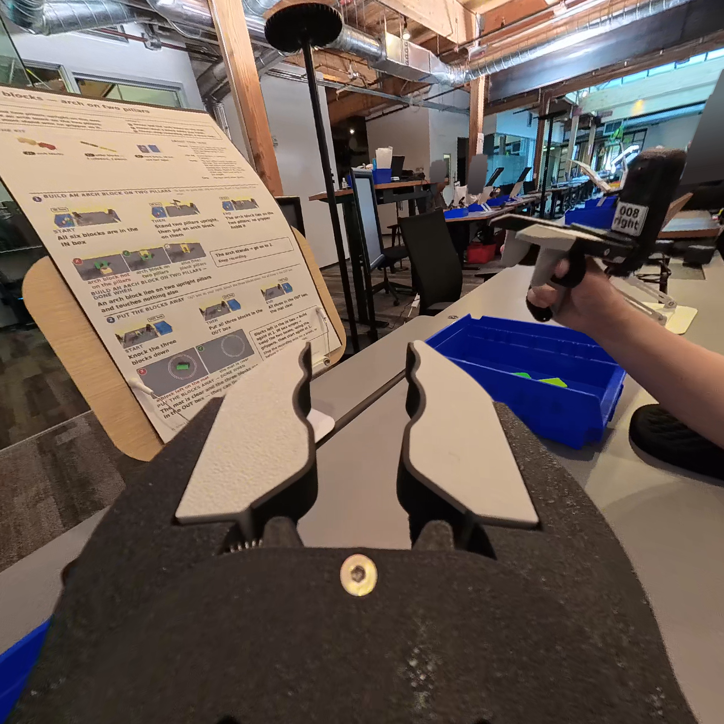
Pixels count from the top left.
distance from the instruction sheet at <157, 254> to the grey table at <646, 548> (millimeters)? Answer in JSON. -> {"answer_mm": 618}
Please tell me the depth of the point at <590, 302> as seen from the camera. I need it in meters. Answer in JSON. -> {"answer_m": 0.363}
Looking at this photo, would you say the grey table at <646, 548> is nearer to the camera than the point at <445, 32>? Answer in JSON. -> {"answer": true}
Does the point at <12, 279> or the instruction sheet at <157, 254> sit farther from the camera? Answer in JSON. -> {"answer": "point at <12, 279>"}
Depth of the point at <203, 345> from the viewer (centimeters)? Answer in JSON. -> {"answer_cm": 37.0}
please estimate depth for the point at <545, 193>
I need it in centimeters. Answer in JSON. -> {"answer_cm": 496.3}
